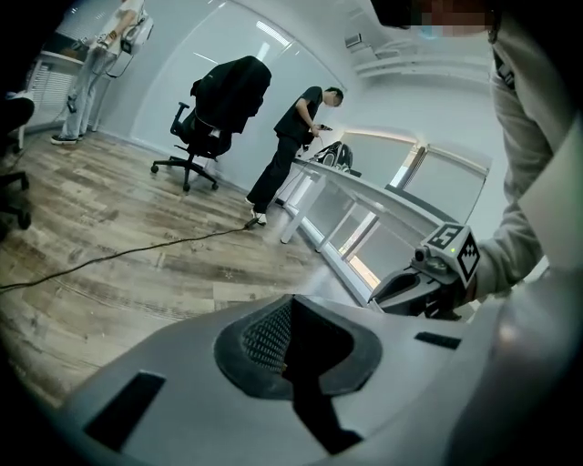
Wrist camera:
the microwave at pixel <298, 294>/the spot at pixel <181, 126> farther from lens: Not in the image.
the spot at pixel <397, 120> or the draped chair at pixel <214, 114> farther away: The spot at pixel <397, 120>.
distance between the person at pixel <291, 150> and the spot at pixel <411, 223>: 1224 millimetres.
